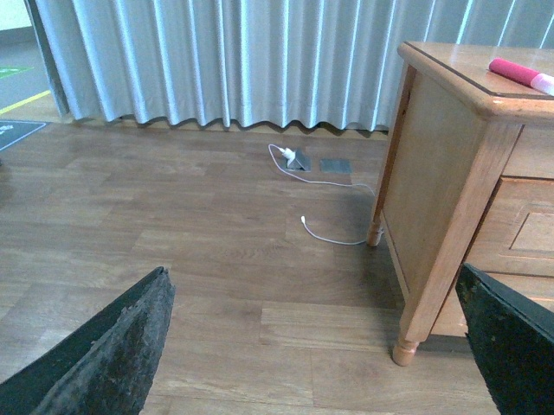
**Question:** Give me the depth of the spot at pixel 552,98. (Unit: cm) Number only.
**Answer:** 35.8

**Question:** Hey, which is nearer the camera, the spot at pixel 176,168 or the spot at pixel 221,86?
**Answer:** spot at pixel 176,168

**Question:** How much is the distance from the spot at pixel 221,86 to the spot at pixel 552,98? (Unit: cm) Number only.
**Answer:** 140.9

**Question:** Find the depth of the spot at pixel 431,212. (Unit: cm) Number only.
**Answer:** 54.0

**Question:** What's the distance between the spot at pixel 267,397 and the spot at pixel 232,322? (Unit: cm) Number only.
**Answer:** 18.4

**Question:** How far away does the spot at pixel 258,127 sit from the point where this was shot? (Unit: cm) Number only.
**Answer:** 174.9

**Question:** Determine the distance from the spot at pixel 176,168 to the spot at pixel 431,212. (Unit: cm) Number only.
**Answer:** 104.0

